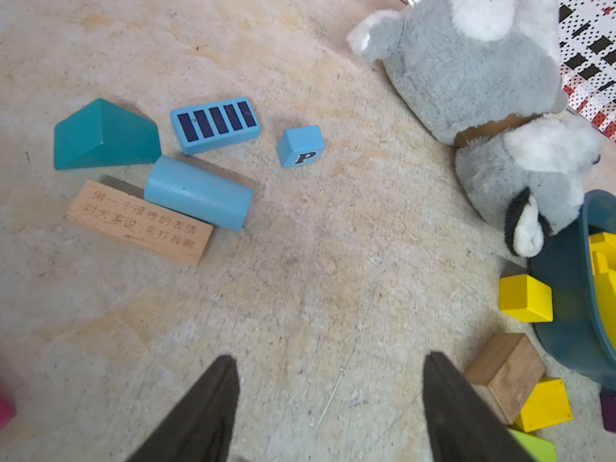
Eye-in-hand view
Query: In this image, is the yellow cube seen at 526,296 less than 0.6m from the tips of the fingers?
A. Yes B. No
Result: A.
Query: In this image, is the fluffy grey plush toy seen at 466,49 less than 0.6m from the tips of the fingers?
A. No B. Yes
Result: B.
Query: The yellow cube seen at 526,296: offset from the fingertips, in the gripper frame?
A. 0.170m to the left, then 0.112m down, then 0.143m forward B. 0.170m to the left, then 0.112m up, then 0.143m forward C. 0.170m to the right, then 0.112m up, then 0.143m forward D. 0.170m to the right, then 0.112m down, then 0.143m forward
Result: D.
